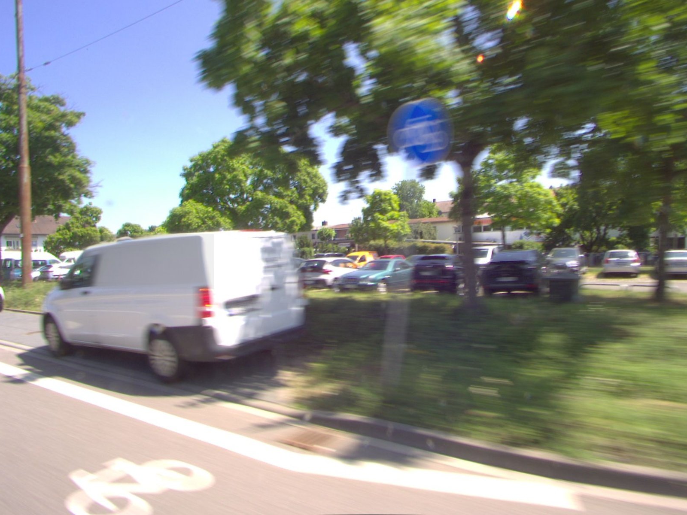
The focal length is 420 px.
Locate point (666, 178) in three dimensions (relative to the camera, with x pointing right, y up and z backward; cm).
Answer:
(831, 195, -1039)

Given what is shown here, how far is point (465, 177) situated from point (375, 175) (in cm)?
301

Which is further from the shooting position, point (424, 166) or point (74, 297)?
point (74, 297)

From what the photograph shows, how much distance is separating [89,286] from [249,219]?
33.4 meters

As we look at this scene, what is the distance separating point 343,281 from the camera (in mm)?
15689

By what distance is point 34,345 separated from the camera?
8.38 metres

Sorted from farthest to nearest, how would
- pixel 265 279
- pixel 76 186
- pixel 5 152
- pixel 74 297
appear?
pixel 76 186 > pixel 5 152 > pixel 74 297 > pixel 265 279

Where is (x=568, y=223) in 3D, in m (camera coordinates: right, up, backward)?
(22.05, 3.19, -40.10)

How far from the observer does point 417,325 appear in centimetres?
600

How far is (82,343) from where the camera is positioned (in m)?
7.00

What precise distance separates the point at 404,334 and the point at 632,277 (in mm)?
21979

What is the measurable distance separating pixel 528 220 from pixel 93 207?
6266cm

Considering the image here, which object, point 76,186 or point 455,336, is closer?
point 455,336

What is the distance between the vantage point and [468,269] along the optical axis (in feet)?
21.4

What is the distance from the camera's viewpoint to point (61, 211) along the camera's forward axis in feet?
71.4

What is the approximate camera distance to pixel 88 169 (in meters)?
18.3

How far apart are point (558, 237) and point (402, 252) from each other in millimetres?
18152

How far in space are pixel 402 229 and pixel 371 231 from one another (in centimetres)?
274

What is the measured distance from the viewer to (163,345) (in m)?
5.50

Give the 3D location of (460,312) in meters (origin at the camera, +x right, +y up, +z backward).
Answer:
(1.90, -0.85, -6.70)

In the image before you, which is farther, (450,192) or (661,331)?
(450,192)

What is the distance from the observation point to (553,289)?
10553 millimetres

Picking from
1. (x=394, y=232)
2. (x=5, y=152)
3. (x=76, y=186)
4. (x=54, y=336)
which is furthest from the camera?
(x=394, y=232)
